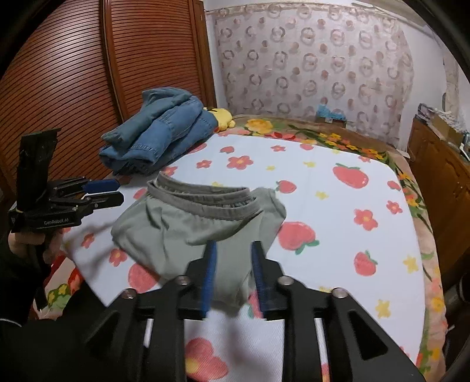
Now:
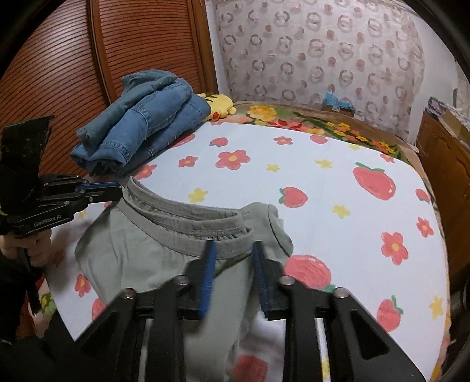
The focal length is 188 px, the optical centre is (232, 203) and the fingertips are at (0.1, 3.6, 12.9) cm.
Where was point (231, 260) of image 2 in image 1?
[246, 219]
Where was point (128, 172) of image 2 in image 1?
[153, 171]
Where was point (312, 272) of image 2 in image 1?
[301, 233]
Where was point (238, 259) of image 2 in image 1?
[251, 217]
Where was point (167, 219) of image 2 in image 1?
[194, 196]
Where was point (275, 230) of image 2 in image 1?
[274, 200]
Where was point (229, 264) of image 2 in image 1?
[245, 222]
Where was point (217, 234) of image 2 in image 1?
[234, 202]
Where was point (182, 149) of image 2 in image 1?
[197, 155]
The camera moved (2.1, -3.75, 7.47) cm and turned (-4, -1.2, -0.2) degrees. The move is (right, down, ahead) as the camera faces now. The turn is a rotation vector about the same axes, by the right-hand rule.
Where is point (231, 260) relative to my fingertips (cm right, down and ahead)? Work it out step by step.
Same point in image 1: (246, 219)
Lens distortion: small
Corrected for the turn = (246, 219) rotated by (4, 1.2, 0.2) degrees = (250, 206)
Shift in y = 206 - 260 = -54 px
Pixels from centre = 206 - 203 = 3 px
Depth = (focal length * move down - pixels from centre * move ahead) / shift = (188 * (-3.75) - 3 * 7.47) / (-54) = (-705 - 22.41) / (-54) = -727.41 / (-54) = 13.5 cm
Right of the camera = (x - centre x) * depth / focal length = (231 - 232) * 13.5 / 188 = -0.1 cm
Down from the camera = (y - centre y) * depth / focal length = (260 - 203) * 13.5 / 188 = 4.1 cm
From the fingertips = (right, down, depth) - fingertips = (-0.1, 4.1, 13.5) - (0.1, 3.6, 12.9) = (-0.2, 0.5, 0.6) cm
Would the fingertips close on that exact spot? yes
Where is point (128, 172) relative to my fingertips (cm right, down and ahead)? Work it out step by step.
Same point in image 1: (153, 171)
Lens distortion: too large to triangulate
Depth ~ 28.2 cm
Right of the camera ~ -17.8 cm
Down from the camera ~ -5.4 cm
From the fingertips = (right, down, depth) - fingertips = (-17.8, -5.4, 28.2) - (0.1, 3.6, 12.9) = (-17.9, -9.0, 15.3) cm
Would the fingertips close on that exact spot? no
